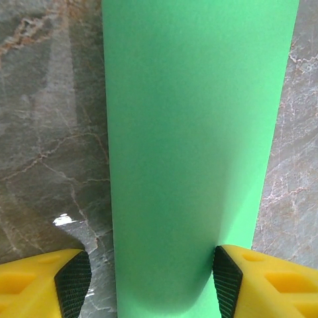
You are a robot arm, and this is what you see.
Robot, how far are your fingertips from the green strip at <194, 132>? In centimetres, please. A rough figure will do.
Close to 5 centimetres.
